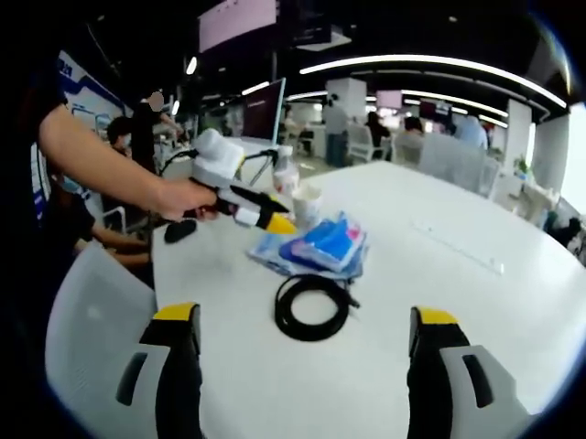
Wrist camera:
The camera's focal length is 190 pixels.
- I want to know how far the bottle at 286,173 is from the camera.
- around 44.2 cm
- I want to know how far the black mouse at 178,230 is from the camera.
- around 42.2 cm
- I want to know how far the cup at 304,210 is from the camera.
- around 41.4 cm
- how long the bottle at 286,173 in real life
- around 11.9 cm
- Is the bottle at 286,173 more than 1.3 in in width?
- yes
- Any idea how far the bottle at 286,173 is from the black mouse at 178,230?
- around 31.1 cm
